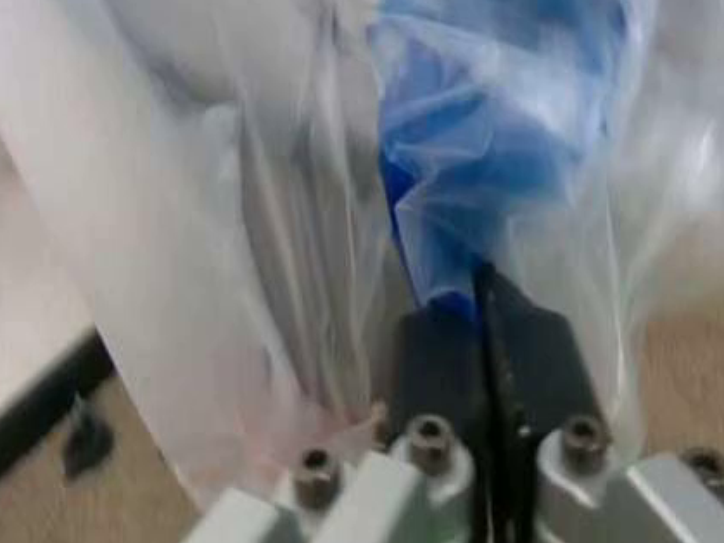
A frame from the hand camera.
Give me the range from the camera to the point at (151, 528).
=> 20.3 in
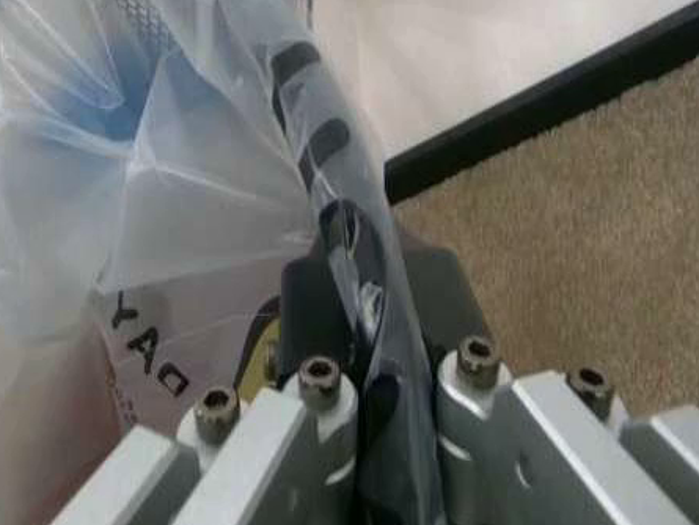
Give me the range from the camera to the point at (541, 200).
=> 19.9 in
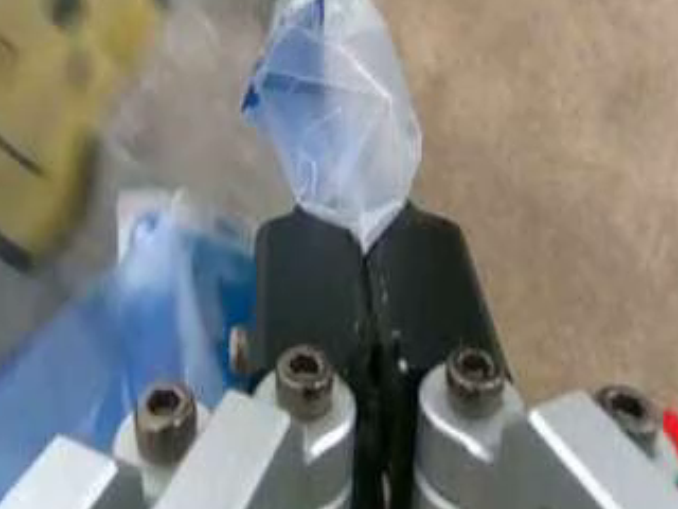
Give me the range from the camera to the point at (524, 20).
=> 28.4 in
